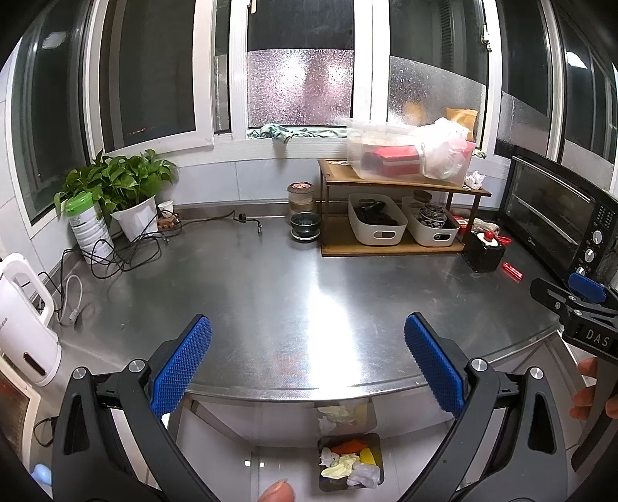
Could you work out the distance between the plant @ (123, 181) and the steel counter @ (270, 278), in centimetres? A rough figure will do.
50cm.
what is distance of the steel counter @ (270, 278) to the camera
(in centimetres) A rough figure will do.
52cm.
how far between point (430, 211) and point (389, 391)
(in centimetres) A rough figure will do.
47cm.
